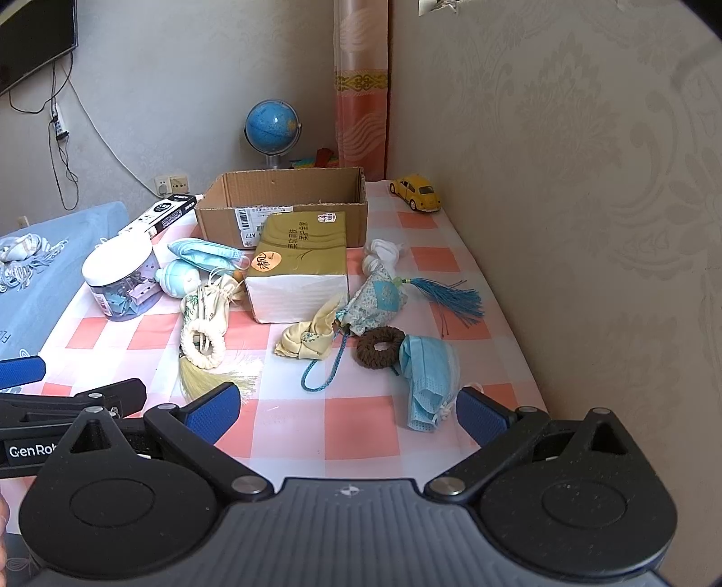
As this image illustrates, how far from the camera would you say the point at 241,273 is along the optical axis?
37.8 centimetres

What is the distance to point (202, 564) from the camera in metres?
0.03

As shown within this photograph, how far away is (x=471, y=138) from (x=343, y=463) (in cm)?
42.6

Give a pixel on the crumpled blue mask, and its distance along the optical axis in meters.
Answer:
(427, 375), 0.237 meters

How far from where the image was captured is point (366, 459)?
0.23 meters

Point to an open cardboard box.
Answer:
(282,203)

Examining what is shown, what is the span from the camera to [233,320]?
34.3cm

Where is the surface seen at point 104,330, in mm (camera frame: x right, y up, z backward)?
(-300, -26, -331)

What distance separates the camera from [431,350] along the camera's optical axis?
0.26 m

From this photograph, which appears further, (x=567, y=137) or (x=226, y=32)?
(x=226, y=32)

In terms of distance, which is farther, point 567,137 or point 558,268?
point 558,268

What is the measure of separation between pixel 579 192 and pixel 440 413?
0.690ft

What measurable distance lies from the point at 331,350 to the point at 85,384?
271 mm

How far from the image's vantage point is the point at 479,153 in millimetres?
385

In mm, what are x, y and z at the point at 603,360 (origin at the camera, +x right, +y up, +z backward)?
(192, -38, -199)

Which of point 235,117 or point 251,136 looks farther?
point 235,117

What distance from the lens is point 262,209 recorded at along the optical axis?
397 millimetres

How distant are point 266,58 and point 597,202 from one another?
133.8cm

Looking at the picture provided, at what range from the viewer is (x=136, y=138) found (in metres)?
1.14
